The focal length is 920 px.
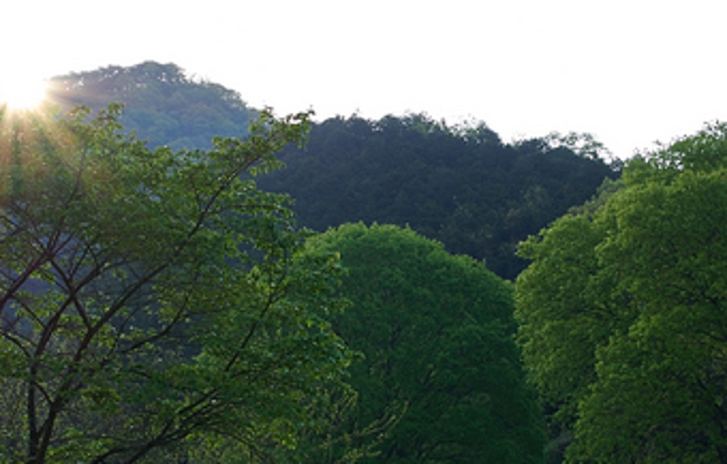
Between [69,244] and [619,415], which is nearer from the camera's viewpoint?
[69,244]

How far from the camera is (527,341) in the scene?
1147 inches

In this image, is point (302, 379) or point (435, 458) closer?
point (302, 379)

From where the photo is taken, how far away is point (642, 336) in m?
22.6

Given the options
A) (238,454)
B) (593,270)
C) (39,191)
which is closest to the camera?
(39,191)

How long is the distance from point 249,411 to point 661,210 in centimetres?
1672

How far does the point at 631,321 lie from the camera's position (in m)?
25.4

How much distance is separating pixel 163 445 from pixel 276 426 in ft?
4.53

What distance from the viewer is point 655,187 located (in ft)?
82.8

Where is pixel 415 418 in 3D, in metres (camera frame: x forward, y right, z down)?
(29.10, 1.68, 5.96)

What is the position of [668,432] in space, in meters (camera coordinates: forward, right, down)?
(24.06, 8.07, 5.32)

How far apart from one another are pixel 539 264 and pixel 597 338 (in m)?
3.24

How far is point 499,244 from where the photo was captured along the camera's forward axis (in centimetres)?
5113

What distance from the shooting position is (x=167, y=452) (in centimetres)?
1232

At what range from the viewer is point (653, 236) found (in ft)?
80.2

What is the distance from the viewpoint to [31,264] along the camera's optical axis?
10.5m

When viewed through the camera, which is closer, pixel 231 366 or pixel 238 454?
pixel 231 366

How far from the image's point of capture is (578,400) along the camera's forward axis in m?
24.9

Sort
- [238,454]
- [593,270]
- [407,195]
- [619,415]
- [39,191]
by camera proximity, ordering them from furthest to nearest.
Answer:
[407,195] → [593,270] → [619,415] → [238,454] → [39,191]

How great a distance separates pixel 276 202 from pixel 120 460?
4.02 meters

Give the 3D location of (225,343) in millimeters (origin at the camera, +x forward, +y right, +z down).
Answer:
(10456, -1575, 1275)

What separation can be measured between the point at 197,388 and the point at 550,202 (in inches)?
1778

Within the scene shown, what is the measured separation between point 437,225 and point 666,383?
3132 centimetres
